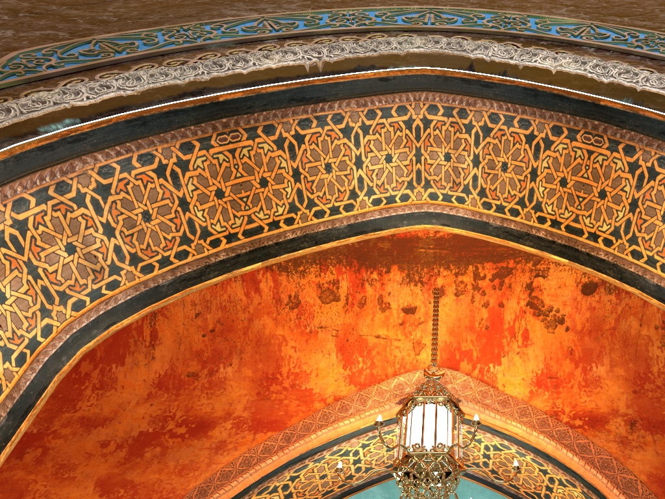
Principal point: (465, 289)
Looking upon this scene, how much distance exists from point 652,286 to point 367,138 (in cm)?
199

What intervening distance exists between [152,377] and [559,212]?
4.24 meters

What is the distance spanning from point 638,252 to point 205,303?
13.6 ft

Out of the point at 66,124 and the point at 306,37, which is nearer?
the point at 66,124

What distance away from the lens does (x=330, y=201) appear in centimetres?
358

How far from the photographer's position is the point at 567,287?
5.48 meters

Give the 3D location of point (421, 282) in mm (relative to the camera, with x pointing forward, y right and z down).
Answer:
(5408, -438, -61)

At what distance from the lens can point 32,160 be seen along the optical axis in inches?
97.2

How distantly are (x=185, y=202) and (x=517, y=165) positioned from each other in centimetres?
194

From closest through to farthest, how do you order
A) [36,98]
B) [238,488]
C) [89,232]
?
[36,98] → [89,232] → [238,488]

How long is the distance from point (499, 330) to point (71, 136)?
386 cm

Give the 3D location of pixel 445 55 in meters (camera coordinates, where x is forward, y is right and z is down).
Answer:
(3.41, -0.15, -1.44)

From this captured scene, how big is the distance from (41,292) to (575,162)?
2.86 meters

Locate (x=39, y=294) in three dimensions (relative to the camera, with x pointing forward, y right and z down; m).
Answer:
(2.68, -2.07, 0.03)

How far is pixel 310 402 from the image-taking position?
17.4 ft

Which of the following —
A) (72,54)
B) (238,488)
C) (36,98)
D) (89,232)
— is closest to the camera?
(36,98)

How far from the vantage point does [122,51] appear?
3.28m

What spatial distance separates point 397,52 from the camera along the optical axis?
3158 mm

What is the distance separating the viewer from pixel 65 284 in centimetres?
279

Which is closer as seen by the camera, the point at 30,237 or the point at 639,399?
the point at 30,237

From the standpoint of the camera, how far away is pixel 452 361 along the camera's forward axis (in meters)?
5.47

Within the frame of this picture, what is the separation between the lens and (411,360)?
5.46m

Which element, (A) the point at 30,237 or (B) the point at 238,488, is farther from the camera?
(B) the point at 238,488
